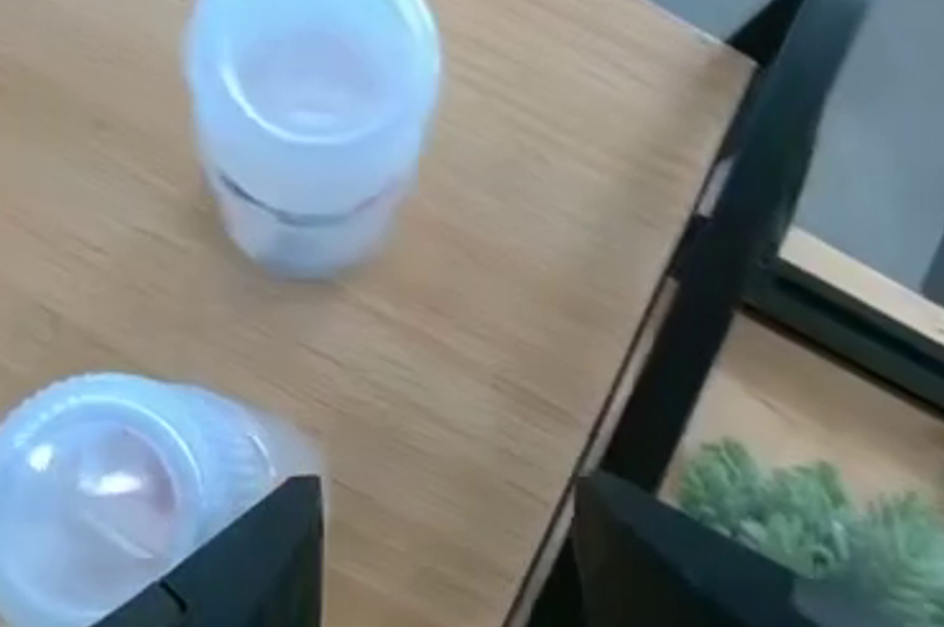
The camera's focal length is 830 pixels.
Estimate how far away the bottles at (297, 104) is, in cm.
10.6
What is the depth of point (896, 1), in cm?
120.5
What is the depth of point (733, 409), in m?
0.311
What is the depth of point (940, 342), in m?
0.314
